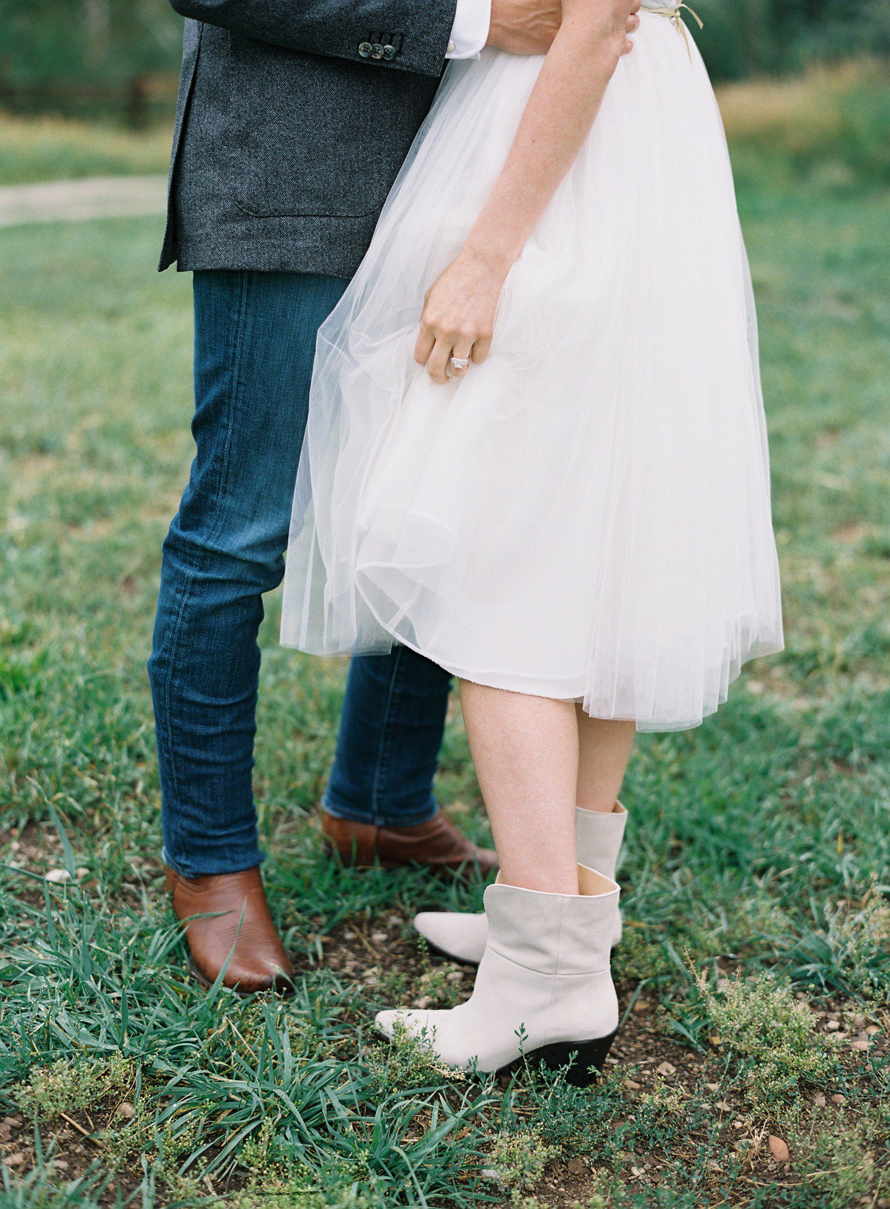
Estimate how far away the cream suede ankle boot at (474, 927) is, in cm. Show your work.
Edge pixels: (429, 941), (620, 916)
True span ≈ 27.7 cm
Span in pixels = sqrt((620 - 429)^2 + (941 - 916)^2) = 193 px
Focal length ≈ 1070 px
Depth = focal length * true span / span in pixels = 1070 * 27.7 / 193 = 153.6 cm
